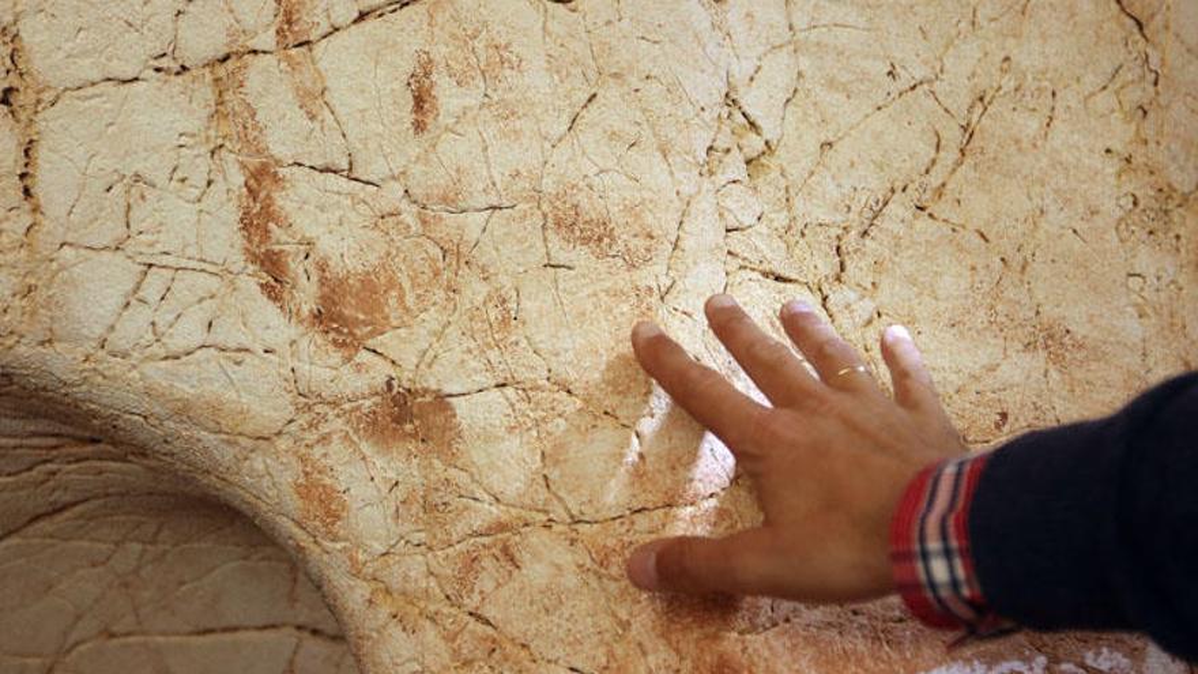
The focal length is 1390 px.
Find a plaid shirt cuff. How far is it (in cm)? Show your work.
Location: (941, 549)
Edges: (934, 464), (948, 628)
Size in pixels = √((948 − 934)² + (628 − 464)²) = 165 px
Actual size ≈ 8.5 cm
Depth = focal length × actual size / size in pixels = 1390 × 8.5 / 165 = 71.6 cm
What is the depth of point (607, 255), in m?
0.91
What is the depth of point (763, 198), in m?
0.95
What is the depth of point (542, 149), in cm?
90.7
